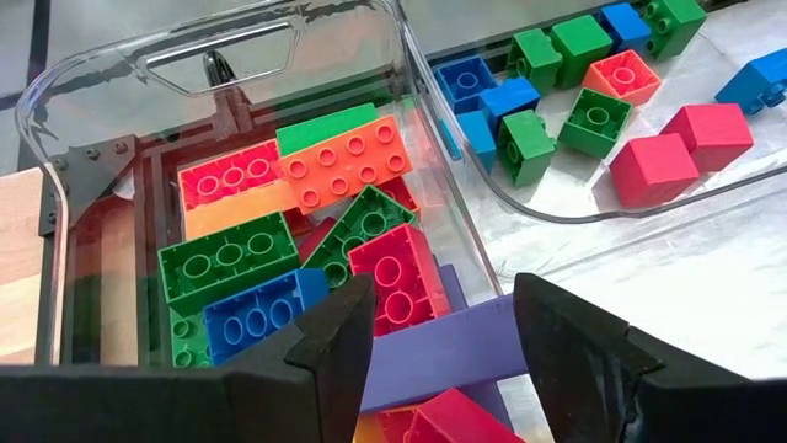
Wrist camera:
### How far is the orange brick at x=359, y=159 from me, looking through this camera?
roughly 21.1 centimeters

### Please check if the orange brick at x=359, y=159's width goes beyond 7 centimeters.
no

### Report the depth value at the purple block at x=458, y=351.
roughly 13.1 centimeters

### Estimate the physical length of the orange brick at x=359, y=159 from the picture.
roughly 6.3 centimeters

